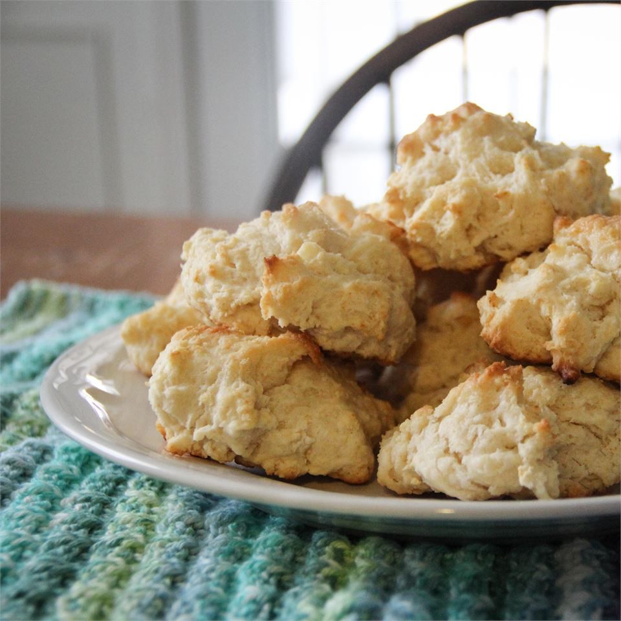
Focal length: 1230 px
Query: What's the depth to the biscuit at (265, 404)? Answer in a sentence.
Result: The distance between the camera and the biscuit at (265, 404) comes out to 36.3cm.
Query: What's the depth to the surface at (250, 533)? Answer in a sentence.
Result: The distance between the camera and the surface at (250, 533) comes out to 35.7cm.
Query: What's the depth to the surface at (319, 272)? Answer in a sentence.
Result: The distance between the camera and the surface at (319, 272) comes out to 37.4cm.
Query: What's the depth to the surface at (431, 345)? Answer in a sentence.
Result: The distance between the camera and the surface at (431, 345) comes out to 41.0cm.
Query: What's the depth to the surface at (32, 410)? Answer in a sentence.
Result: The distance between the camera and the surface at (32, 410) comes out to 46.6cm.
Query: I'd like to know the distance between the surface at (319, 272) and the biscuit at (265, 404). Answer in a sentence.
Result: The estimated distance from the biscuit at (265, 404) to the surface at (319, 272) is 4.4cm.
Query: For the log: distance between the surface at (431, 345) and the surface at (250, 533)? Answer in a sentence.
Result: The Euclidean distance from the surface at (431, 345) to the surface at (250, 533) measures 9.5cm.
